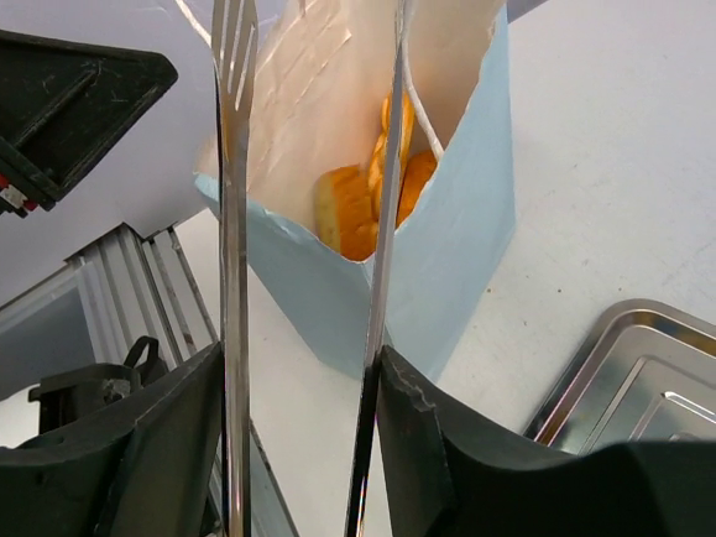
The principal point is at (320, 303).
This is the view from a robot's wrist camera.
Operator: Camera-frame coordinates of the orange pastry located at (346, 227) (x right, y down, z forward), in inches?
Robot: [0.8, -2.4, 15.4]
